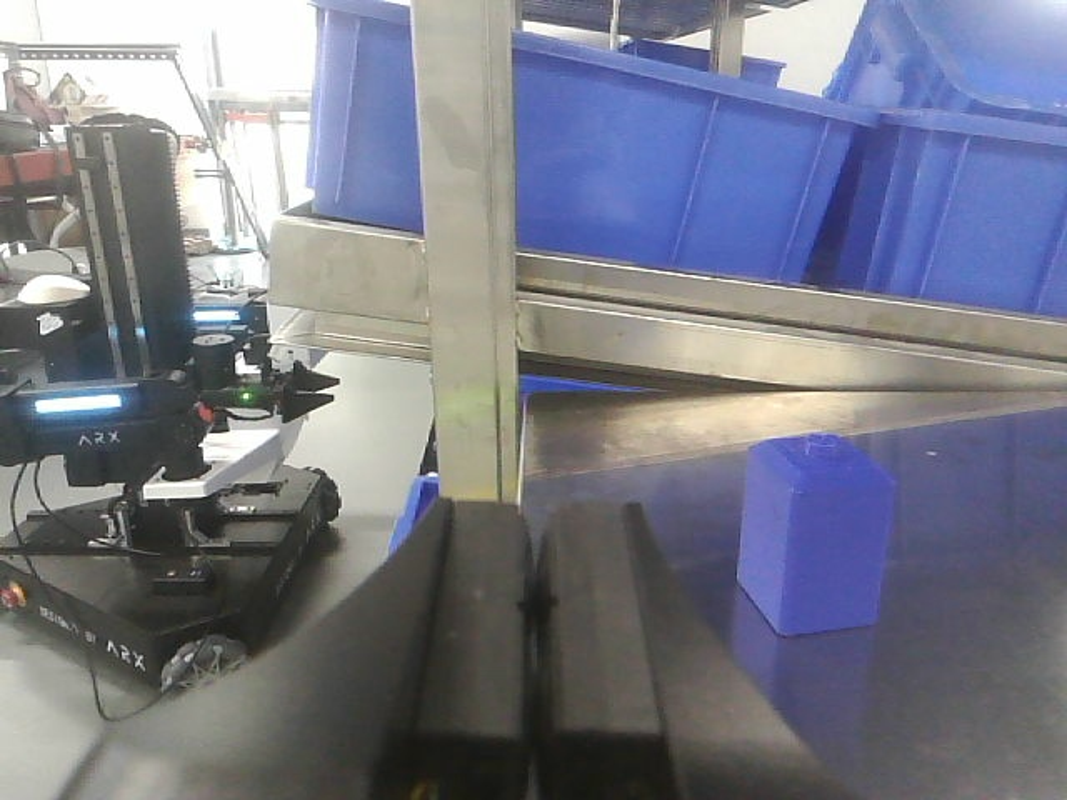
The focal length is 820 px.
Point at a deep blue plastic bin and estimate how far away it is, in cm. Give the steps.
Position in the image: (957, 220)
Opposite edges: (951, 300), (975, 115)
Apparent size = √((975 − 951)² + (300 − 115)²) = 187 px
Actual size ≈ 14.6 cm
Distance = focal length × actual size ÷ apparent size = 820 × 14.6 ÷ 187 = 64.0 cm
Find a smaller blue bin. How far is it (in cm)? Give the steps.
Position in the image: (817, 517)
Opposite edges: (807, 633), (825, 434)
Apparent size = √((825 − 807)² + (633 − 434)²) = 200 px
Actual size ≈ 8.2 cm
Distance = focal length × actual size ÷ apparent size = 820 × 8.2 ÷ 200 = 33.6 cm
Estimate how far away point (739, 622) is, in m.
0.352
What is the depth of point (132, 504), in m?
1.571
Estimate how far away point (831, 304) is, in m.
0.654
